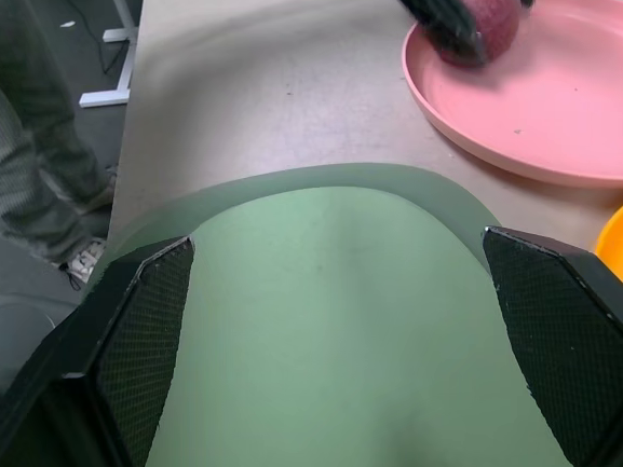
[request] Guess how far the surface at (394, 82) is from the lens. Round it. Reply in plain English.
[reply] Depth: 29 centimetres.
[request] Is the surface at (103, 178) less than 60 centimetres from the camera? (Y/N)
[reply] N
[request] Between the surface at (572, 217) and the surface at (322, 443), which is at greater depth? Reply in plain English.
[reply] It's the surface at (572, 217).
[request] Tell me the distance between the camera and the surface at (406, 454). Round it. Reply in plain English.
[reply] About 16 centimetres from the camera.
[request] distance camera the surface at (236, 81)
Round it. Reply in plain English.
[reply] Around 30 centimetres.
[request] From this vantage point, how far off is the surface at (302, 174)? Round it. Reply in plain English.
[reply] That's 24 centimetres.
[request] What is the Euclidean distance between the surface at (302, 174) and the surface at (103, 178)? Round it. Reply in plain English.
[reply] I get 95 centimetres.
